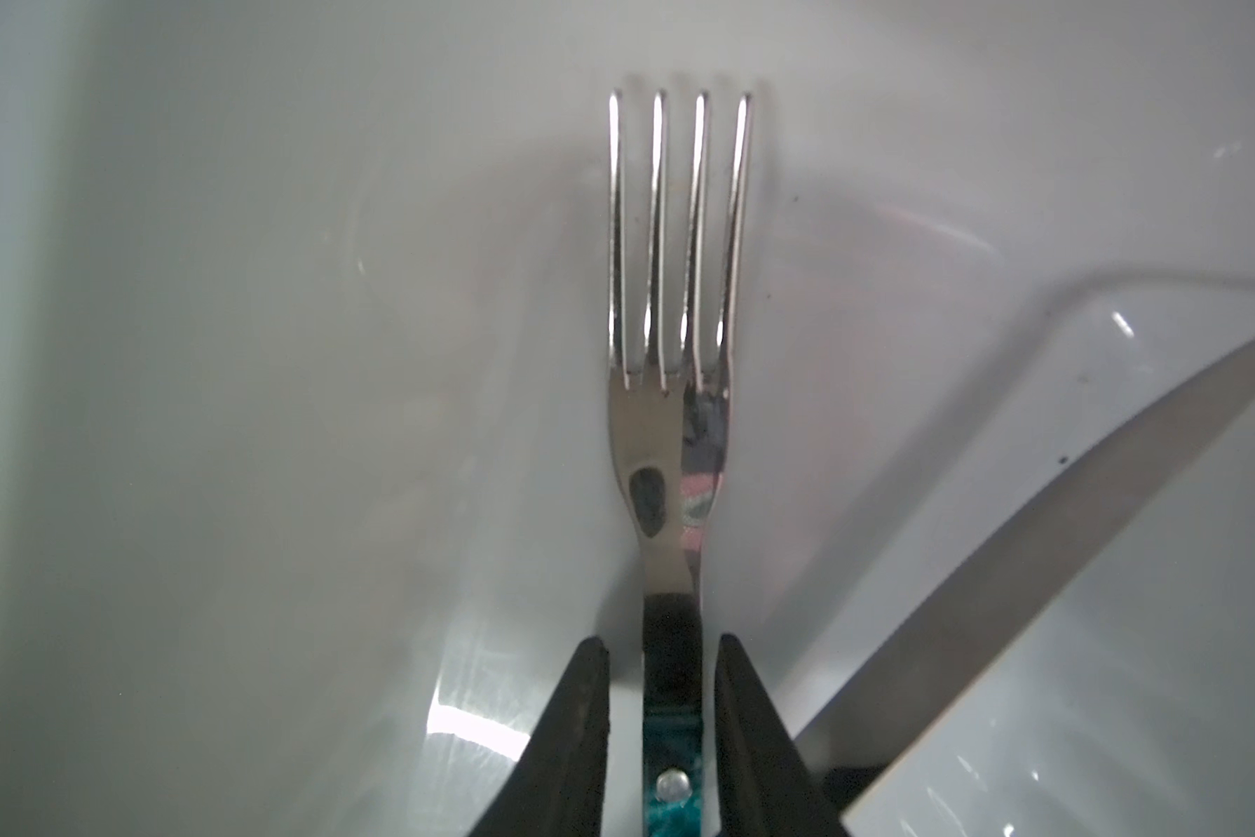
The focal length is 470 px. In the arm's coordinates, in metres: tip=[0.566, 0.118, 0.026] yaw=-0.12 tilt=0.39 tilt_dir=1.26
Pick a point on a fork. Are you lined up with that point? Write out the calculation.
Fork: at (666, 398)
Spot straight below the gripper: (655, 672)
Offset right in the image ~ 0.002 m
Offset up in the image ~ 0.051 m
Image right, in the arm's axes = (cos(yaw), sin(yaw)) = (cos(-0.12), sin(-0.12)) = (0.993, -0.120)
Image up, in the arm's axes = (-sin(yaw), cos(yaw)) = (0.120, 0.993)
Move = offset right * image right + offset up * image up = 0.002 * (0.993, -0.120) + 0.051 * (0.120, 0.993) = (0.008, 0.050) m
Target = tip + move = (0.566, 0.118) + (0.008, 0.050) = (0.574, 0.168) m
Length of the move = sqrt(0.008**2 + 0.050**2) = 0.051 m
Lined up (within 0.02 m)? 0.051 >= 0.02, so no
